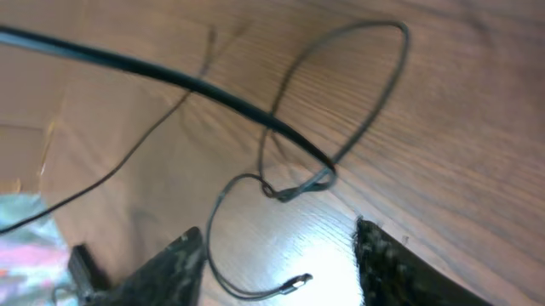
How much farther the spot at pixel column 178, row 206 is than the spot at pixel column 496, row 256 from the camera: 22.3 centimeters.
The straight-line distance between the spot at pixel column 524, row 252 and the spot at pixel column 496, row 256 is 1.7 centimeters.
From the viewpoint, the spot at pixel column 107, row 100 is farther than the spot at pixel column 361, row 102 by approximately 32.0 centimeters.
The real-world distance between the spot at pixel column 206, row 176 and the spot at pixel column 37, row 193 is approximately 73.7 centimeters.
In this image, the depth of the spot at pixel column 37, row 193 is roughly 82.1 centimeters.
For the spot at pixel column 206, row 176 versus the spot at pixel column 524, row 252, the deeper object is the spot at pixel column 206, row 176.
